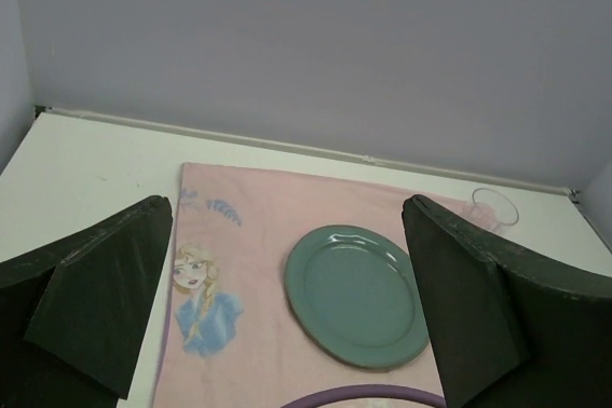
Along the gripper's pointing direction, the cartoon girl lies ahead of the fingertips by 88 mm.
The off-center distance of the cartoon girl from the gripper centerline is 112 mm to the left.
